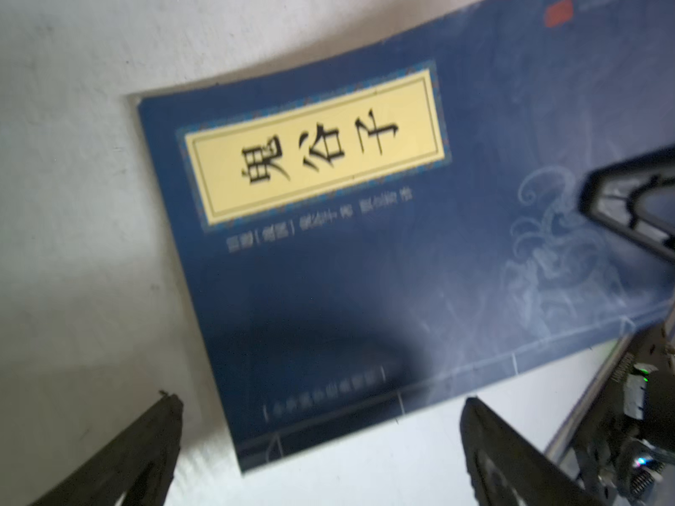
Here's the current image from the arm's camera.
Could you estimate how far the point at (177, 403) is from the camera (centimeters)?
8.9

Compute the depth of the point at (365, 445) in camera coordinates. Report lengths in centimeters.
14.2

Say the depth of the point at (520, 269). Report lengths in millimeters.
116

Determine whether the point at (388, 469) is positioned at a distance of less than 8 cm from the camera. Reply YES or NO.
NO

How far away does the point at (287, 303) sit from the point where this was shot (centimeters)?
10.6

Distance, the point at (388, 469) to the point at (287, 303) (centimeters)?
10.8

